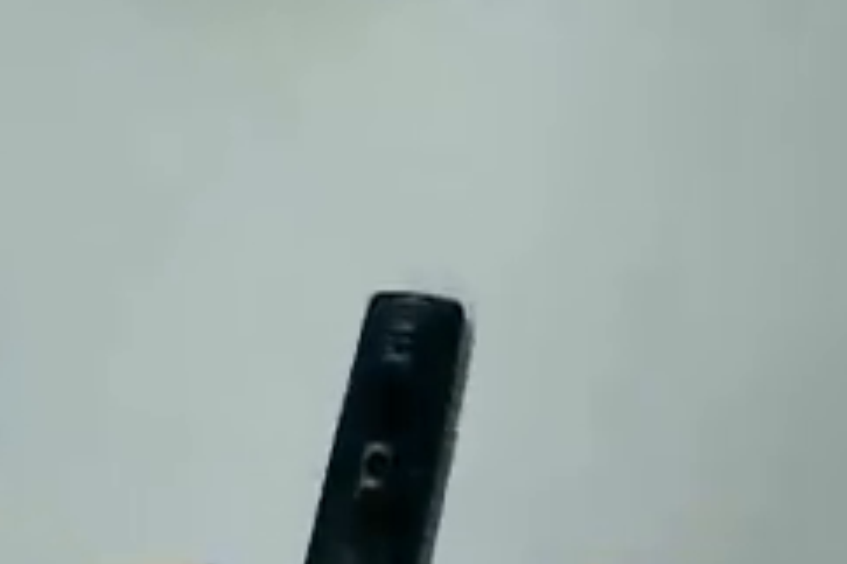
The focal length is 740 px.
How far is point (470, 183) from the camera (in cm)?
31.4
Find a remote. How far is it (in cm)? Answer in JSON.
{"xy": [379, 495], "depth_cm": 23.7}
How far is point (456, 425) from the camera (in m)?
0.258
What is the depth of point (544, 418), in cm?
25.4
